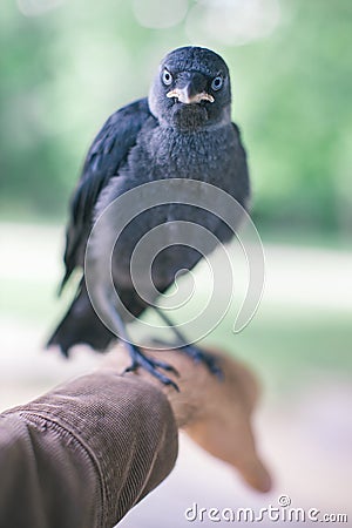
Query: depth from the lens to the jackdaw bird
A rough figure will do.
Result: Roughly 71 cm
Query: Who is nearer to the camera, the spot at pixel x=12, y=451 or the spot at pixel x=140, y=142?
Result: The spot at pixel x=12, y=451
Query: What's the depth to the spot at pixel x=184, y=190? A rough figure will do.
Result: Roughly 71 cm
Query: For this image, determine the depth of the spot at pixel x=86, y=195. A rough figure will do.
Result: Roughly 75 cm
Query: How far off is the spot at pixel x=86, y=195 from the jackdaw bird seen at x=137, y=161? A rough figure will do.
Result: Roughly 6 cm
